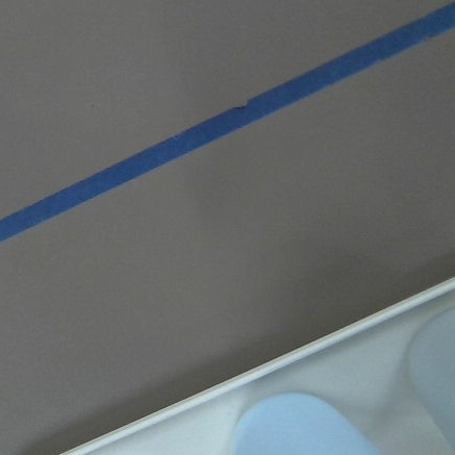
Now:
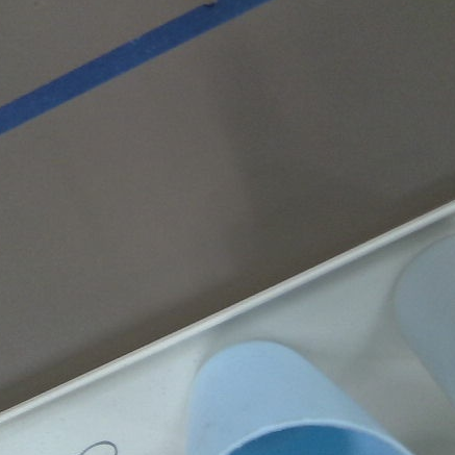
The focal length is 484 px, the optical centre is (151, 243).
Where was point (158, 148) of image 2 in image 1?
[197, 226]
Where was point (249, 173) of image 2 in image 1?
[276, 247]
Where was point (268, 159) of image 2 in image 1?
[293, 236]
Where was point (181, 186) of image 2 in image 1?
[217, 259]
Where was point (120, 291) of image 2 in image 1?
[162, 349]
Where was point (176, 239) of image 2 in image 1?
[212, 305]
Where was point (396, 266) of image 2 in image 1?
[410, 330]
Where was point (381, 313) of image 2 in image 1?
[398, 373]
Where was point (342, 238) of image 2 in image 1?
[360, 305]
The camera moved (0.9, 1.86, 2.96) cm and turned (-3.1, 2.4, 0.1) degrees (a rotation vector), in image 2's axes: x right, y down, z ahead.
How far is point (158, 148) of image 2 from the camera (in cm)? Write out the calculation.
Match in image 1: (197, 226)
Lens distortion: small
Corrected for the turn = (197, 226) rotated by (3.1, -2.4, -0.1) degrees = (177, 200)
Shift in y = 200 - 148 = 52 px
Pixels from centre = 200 - 243 = -43 px
Depth = (focal length × move down - pixels from centre × move ahead) / shift = (484 × 1.86 - (-43) × 2.96) / 52 = (900.24 - (-127.28)) / 52 = 1027.52 / 52 = 19.8 cm
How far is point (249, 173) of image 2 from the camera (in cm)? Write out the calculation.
Match in image 1: (276, 247)
Lens distortion: small
Corrected for the turn = (276, 247) rotated by (3.1, -2.4, -0.1) degrees = (255, 221)
Shift in y = 221 - 173 = 48 px
Pixels from centre = 221 - 243 = -22 px
Depth = (focal length × move down - pixels from centre × move ahead) / shift = (484 × 1.86 - (-22) × 2.96) / 48 = (900.24 - (-65.12)) / 48 = 965.36 / 48 = 20.1 cm
